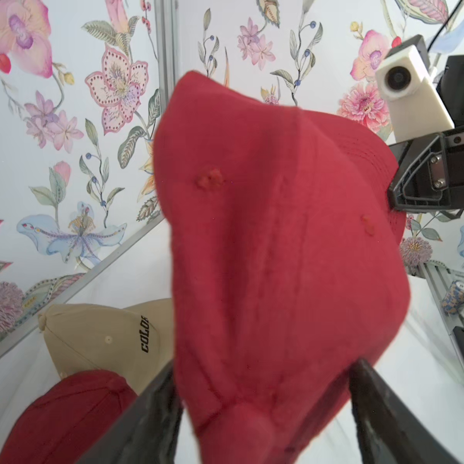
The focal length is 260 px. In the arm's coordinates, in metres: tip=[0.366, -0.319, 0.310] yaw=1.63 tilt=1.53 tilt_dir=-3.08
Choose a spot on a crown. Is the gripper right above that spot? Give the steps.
Crown: at (282, 240)
Going straight down, the gripper lands at: (268, 373)
Error right in the picture ~ -0.003 m
Error up in the picture ~ 0.007 m
Picture right, in the arm's axes = (cos(yaw), sin(yaw)) = (cos(1.63), sin(1.63)) = (-0.059, 0.998)
Picture up, in the arm's axes = (-sin(yaw), cos(yaw)) = (-0.998, -0.059)
Move = error right * picture right + error up * picture up = -0.003 * (-0.059, 0.998) + 0.007 * (-0.998, -0.059) = (-0.007, -0.003) m
Goal = tip + move = (0.366, -0.319) + (-0.007, -0.003) = (0.359, -0.322) m
Distance to move = sqrt((-0.007)**2 + (-0.003)**2) = 0.008 m
Lined up (within 0.02 m)? 0.008 < 0.02, so yes
